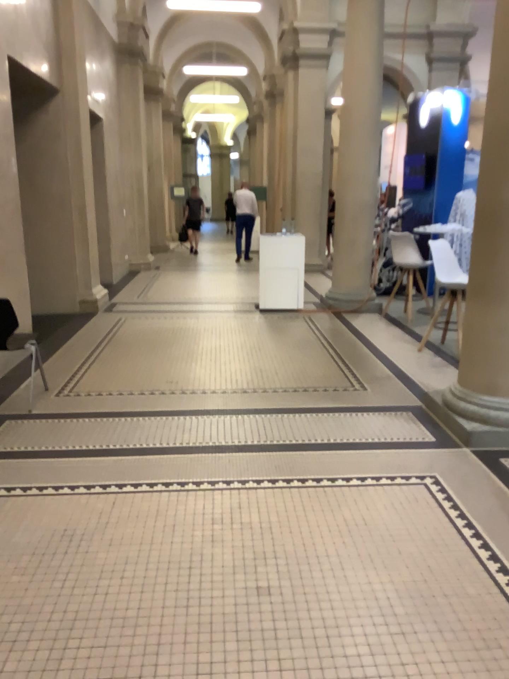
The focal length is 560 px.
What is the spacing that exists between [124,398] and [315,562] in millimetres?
2174

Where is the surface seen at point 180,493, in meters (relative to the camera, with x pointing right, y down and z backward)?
(-0.37, 0.81, -2.80)

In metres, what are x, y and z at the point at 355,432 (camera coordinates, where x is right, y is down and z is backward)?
(0.64, 0.63, -3.51)

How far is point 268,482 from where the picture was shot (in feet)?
9.56

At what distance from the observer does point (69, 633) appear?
75.0 inches

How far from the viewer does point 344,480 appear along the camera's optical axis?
2.94 meters

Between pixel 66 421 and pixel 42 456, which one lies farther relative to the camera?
pixel 66 421

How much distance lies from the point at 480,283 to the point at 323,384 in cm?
147

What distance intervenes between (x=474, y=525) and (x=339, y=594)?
0.79 metres

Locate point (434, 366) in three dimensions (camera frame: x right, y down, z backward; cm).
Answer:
(153, 29, -471)

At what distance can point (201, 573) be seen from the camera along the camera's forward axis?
220 centimetres

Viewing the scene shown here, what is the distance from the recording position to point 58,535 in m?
2.43

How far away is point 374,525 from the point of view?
253cm

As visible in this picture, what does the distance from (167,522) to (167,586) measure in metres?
0.43

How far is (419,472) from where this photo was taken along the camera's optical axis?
3.00 meters

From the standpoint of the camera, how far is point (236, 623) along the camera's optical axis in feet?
6.41

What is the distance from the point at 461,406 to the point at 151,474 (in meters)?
1.93

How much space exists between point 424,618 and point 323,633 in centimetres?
37

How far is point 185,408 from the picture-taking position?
3.86 meters
